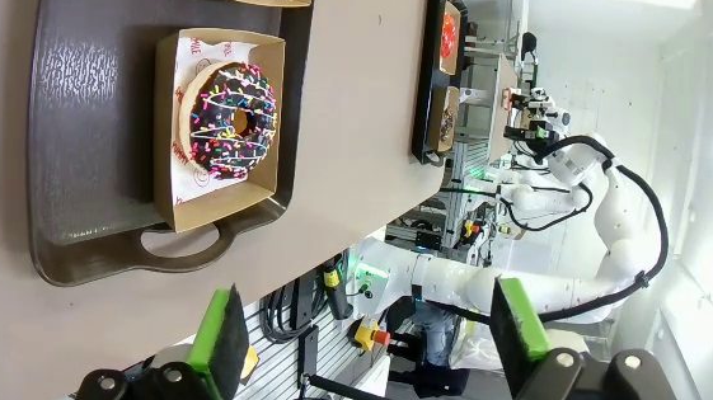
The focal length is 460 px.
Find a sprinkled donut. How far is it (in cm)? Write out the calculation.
Position in the image: (229, 116)
Edges: (227, 62), (227, 178)
Apparent size = 178 - 62 = 116 px
True size ≈ 9.1 cm
Distance from the camera = focal length * true size / apparent size = 460 * 9.1 / 116 = 36.1 cm
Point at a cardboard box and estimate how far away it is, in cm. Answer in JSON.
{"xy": [206, 208], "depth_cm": 34.9}
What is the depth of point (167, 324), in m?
0.35
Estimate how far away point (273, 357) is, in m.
0.81
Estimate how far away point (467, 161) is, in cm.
291.0
